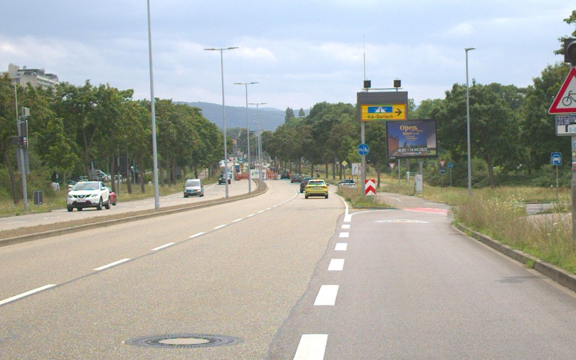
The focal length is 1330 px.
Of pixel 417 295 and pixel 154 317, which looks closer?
pixel 154 317

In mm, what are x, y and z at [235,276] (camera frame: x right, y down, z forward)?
(-808, 1466, 20294)

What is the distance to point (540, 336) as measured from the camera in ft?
41.3

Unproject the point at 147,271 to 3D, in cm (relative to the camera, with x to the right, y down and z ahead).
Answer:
(-224, 145, 2119)

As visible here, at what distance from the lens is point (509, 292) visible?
1761 centimetres

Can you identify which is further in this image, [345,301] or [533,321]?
[345,301]

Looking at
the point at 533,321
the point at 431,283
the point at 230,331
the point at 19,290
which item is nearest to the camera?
the point at 230,331

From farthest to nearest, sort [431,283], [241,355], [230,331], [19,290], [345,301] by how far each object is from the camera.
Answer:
[431,283] → [19,290] → [345,301] → [230,331] → [241,355]

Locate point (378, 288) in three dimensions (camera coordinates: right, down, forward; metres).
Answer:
(1.25, 1.47, 18.19)

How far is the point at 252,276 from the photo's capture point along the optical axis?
2024 centimetres

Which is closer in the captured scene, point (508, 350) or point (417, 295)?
point (508, 350)

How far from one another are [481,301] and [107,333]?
5488mm

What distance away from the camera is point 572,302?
16.3 metres

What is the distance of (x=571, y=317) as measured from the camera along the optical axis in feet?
47.5

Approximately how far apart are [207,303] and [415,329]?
3.56 metres

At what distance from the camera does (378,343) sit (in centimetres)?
1205

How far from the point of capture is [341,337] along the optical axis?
12.4 m

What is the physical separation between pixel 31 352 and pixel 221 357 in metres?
1.68

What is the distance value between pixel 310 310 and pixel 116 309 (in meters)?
2.22

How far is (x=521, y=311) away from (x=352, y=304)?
2.05 metres

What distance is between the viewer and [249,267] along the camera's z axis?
22.2 m

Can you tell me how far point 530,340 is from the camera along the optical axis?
40.5 ft

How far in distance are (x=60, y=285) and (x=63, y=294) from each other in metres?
1.51
